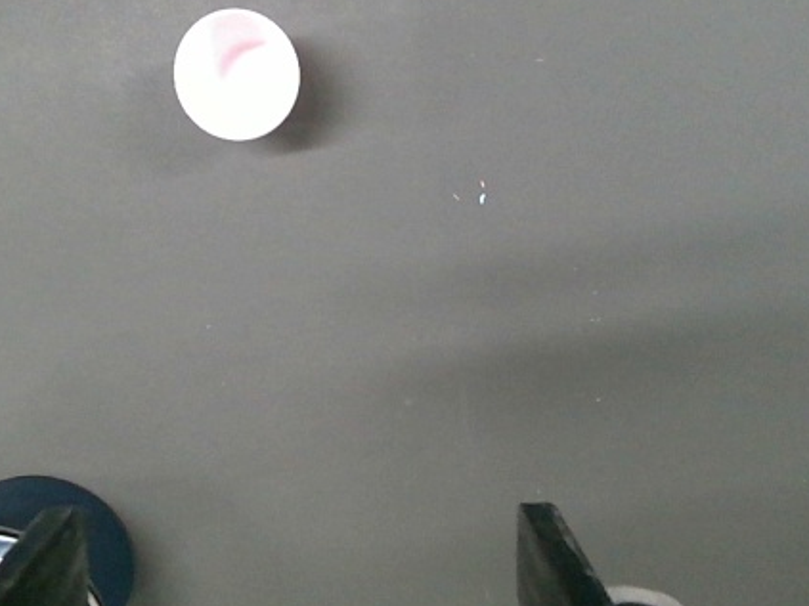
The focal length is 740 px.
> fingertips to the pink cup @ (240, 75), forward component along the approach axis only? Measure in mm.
338 millimeters
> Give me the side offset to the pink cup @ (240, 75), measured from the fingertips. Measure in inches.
left by 2.5 inches
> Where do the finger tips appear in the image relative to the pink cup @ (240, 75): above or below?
below
